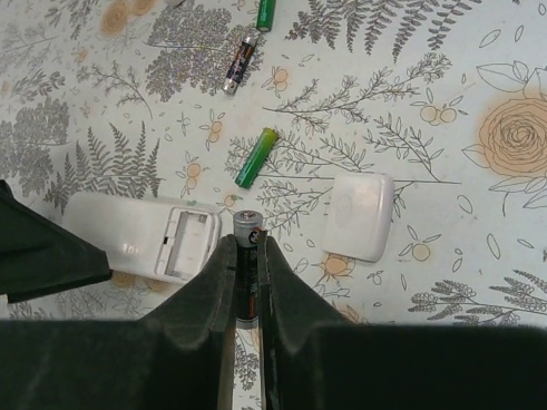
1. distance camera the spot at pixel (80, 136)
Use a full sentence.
The distance from the camera to the spot at pixel (80, 136) is 406 millimetres.
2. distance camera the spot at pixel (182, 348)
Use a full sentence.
The distance from the camera to the spot at pixel (182, 348) is 42 millimetres.
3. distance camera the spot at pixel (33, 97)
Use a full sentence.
The distance from the camera to the spot at pixel (33, 97) is 462 millimetres.
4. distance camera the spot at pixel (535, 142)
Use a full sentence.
The distance from the camera to the spot at pixel (535, 142) is 218 millimetres.
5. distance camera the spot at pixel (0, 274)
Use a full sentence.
The distance from the camera to the spot at pixel (0, 274) is 241 millimetres.
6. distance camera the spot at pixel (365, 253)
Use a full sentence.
The distance from the camera to the spot at pixel (365, 253) is 248 millimetres.
